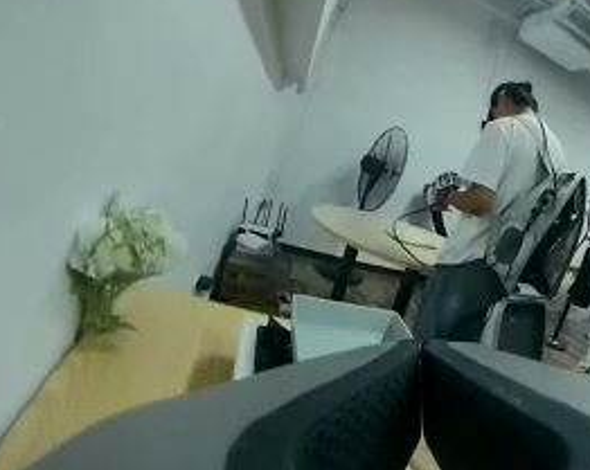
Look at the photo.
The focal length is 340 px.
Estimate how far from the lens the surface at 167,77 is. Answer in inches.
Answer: approximately 19.9 inches
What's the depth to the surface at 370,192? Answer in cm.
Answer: approximately 284.1 centimetres
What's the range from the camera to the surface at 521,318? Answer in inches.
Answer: approximately 37.1 inches
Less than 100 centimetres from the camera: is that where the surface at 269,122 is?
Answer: no
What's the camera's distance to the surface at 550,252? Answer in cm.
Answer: approximately 95.9 centimetres
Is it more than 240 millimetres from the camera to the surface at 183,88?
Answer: yes
